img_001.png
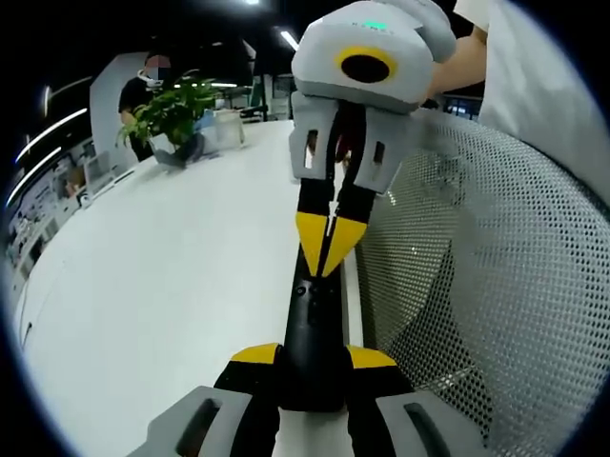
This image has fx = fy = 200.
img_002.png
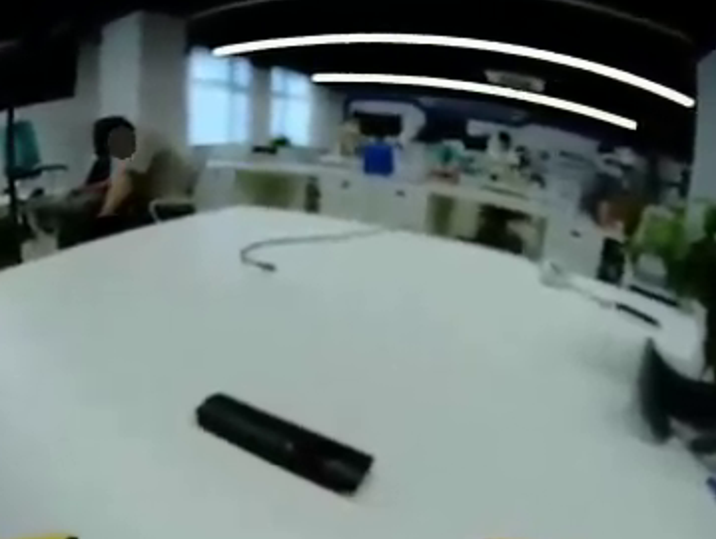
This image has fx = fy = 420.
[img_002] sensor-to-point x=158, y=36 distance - 3241 millimetres
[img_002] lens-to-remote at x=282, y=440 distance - 295 millimetres
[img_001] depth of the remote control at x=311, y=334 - 109 millimetres
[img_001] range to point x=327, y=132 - 112 millimetres
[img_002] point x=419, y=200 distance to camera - 2763 millimetres
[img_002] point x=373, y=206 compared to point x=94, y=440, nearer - Point x=94, y=440
